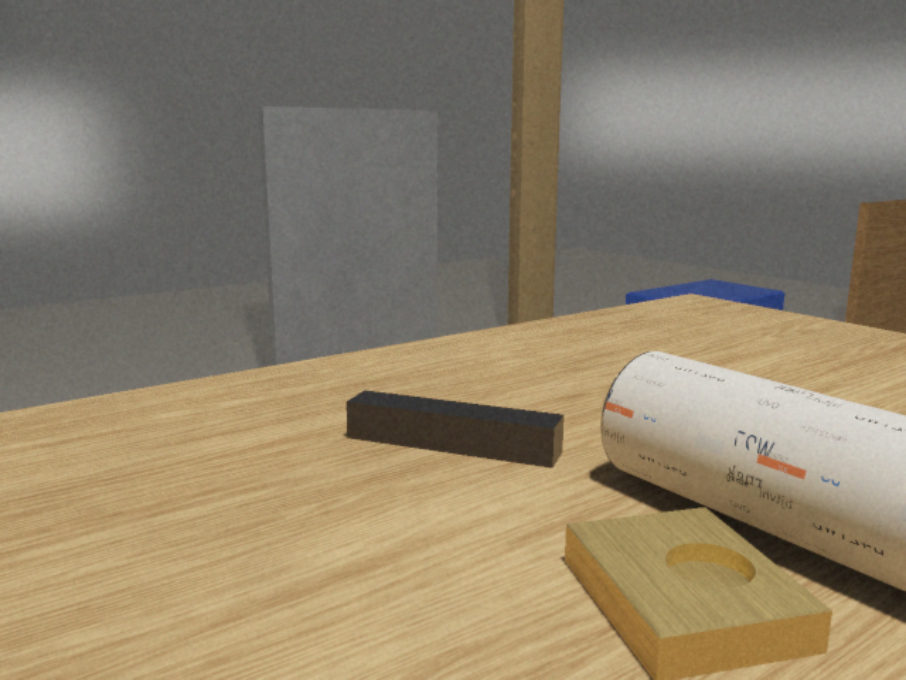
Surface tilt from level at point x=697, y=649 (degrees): 90
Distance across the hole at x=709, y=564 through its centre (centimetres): 3
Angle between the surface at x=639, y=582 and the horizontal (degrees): 0
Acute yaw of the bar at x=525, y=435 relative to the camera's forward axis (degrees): 70
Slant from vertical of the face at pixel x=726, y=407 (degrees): 49
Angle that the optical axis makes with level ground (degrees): 14
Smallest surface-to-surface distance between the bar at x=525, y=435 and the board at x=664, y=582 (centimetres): 7
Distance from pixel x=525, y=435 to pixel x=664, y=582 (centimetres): 12
